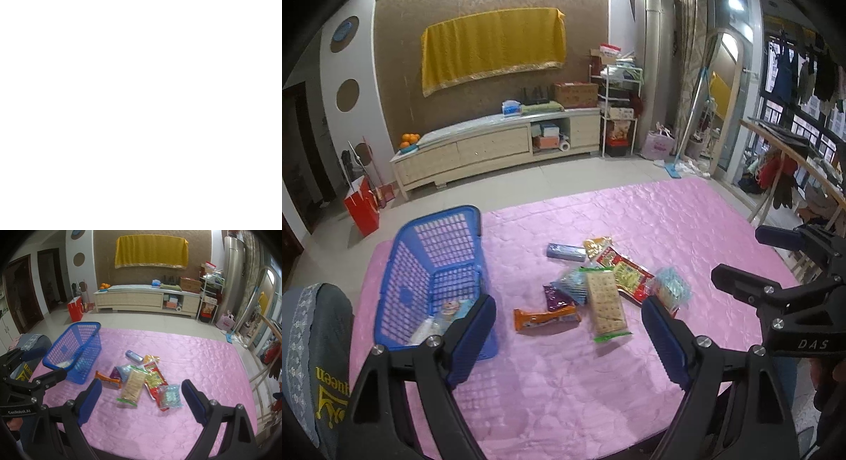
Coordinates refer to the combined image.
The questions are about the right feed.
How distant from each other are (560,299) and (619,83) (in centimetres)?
166.5

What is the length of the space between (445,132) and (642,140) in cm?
160.0

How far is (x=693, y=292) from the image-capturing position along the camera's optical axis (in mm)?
362

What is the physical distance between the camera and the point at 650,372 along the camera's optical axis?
0.868 feet

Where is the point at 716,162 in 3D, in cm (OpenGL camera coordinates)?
(129.1, 64.5, -145.6)

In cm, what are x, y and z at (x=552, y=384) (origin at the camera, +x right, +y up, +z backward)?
(-2.2, -20.9, -25.8)

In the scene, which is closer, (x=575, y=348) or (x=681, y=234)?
(x=575, y=348)

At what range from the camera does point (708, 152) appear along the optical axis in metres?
2.073

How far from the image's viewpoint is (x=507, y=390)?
0.247 m

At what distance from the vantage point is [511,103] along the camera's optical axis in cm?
131.2

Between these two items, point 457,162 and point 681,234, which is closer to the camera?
point 681,234

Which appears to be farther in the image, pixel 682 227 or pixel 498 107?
pixel 498 107

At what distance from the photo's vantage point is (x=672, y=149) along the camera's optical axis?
1.685 m

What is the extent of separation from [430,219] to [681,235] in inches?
21.33

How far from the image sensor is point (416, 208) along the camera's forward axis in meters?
1.277

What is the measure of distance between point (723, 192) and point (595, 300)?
1.742 m

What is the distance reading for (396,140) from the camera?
4.224 feet
